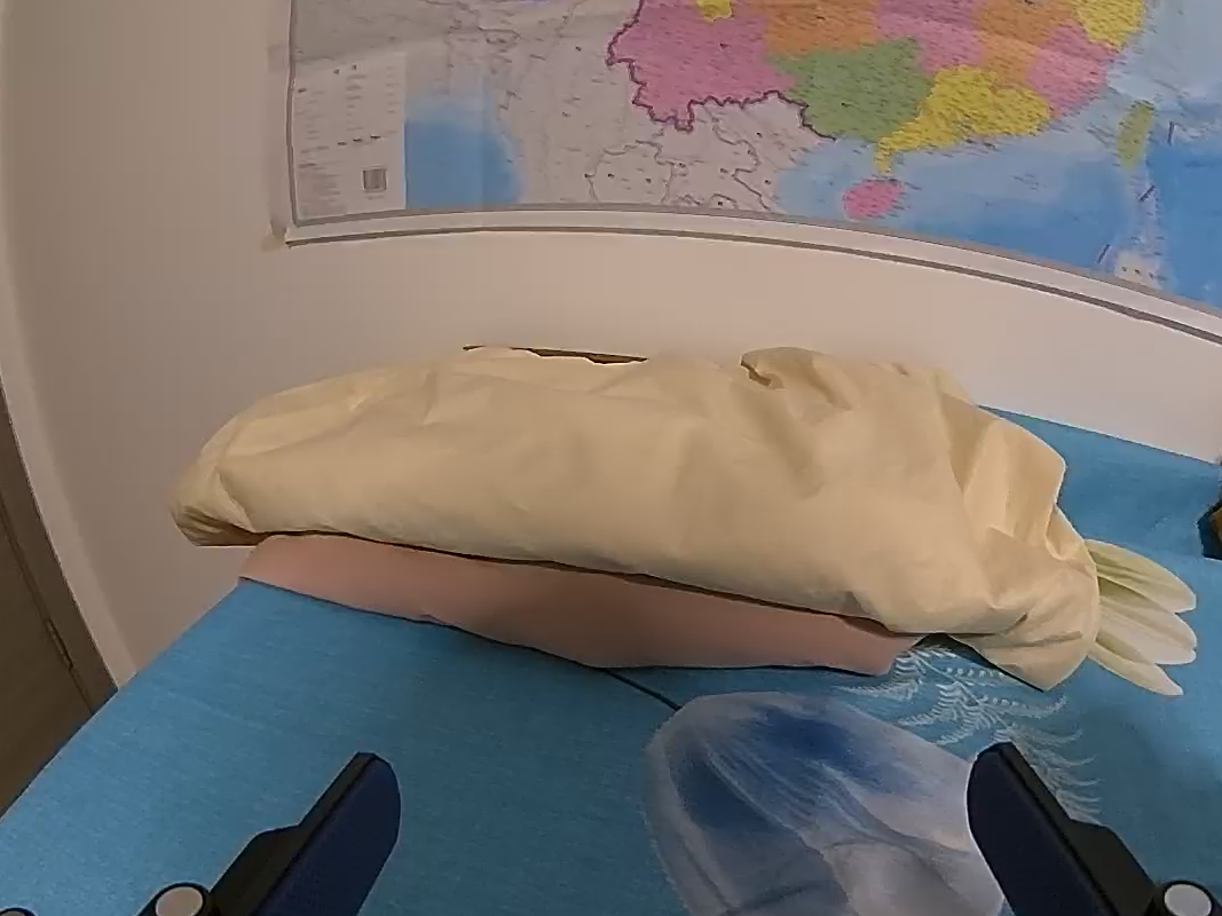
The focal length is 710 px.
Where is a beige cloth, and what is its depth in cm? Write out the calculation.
Location: (604, 620)
Opposite edges: (570, 660), (582, 570)
Size in pixels = √((582 - 570)² + (660 - 570)²) = 91 px
Real size ≈ 3.6 cm
Depth = focal length × real size / size in pixels = 710 × 3.6 / 91 = 28.1 cm
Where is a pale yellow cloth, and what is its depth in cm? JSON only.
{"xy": [781, 475], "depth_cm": 26.4}
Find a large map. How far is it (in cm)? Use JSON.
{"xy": [1087, 20], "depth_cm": 29.4}
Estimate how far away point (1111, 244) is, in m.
0.368
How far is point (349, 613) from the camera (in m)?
0.302
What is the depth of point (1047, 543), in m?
0.276
